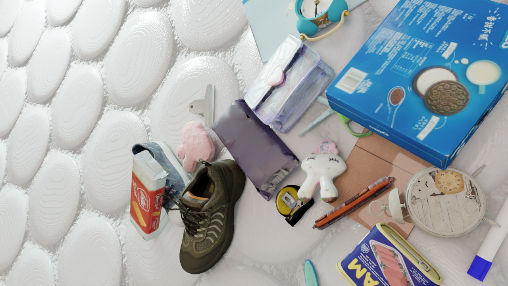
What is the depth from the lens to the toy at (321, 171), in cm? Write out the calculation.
Opposite edges: (327, 139), (327, 203)
Real span parallel to the image plane ~ 10.7 cm
Apparent span = 203 - 139 = 64 px
Focal length ~ 360 px
Distance = focal length * real span / apparent span = 360 * 10.7 / 64 = 60.2 cm
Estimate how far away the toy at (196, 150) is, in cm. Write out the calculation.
Opposite edges: (193, 120), (193, 172)
Real span parallel to the image plane ~ 11.2 cm
Apparent span = 172 - 120 = 52 px
Distance = focal length * real span / apparent span = 360 * 11.2 / 52 = 77.5 cm
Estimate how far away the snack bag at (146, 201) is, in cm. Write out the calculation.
Opposite edges: (147, 150), (147, 240)
Real span parallel to the image plane ~ 18.9 cm
Apparent span = 240 - 150 = 90 px
Distance = focal length * real span / apparent span = 360 * 18.9 / 90 = 75.6 cm
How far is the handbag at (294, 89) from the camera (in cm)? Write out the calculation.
Opposite edges: (315, 51), (259, 118)
Real span parallel to the image plane ~ 16.6 cm
Apparent span = sqrt((315 - 259)**2 + (118 - 51)**2) = 87 px
Distance = focal length * real span / apparent span = 360 * 16.6 / 87 = 68.7 cm
